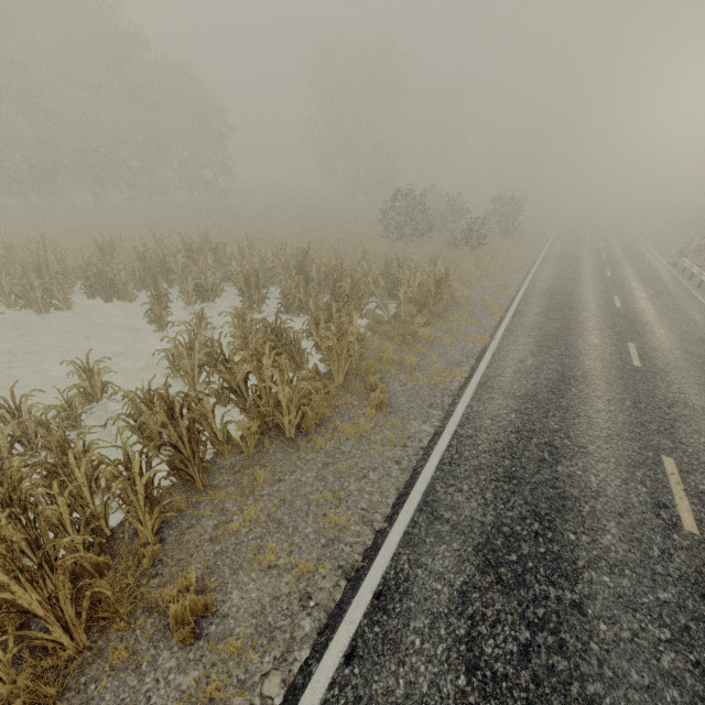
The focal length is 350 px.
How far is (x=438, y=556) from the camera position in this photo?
460cm

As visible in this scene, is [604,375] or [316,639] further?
[604,375]

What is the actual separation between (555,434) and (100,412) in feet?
31.3

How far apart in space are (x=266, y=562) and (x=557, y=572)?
12.2 feet

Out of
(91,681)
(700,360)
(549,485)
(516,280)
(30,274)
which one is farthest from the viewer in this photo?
(516,280)

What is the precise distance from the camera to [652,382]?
348 inches

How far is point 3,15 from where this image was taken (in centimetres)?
2089

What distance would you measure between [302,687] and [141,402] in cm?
504

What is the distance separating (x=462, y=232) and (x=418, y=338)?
15939 millimetres

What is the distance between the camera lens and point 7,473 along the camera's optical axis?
3.67 meters

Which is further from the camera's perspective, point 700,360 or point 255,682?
point 700,360

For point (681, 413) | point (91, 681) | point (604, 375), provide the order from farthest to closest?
point (604, 375), point (681, 413), point (91, 681)

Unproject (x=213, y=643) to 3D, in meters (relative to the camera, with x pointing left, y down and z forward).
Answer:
(1.47, 3.07, 3.71)

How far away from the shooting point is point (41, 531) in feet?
12.4

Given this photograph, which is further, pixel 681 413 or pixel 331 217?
pixel 331 217

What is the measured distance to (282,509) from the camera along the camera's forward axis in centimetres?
532

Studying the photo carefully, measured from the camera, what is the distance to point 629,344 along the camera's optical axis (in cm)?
1089

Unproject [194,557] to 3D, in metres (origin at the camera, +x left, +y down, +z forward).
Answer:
(2.06, 2.68, 4.60)

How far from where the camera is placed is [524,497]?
548 centimetres

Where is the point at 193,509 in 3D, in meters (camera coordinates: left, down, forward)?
(2.32, 2.29, 5.14)

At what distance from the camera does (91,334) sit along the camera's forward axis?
11.5 m
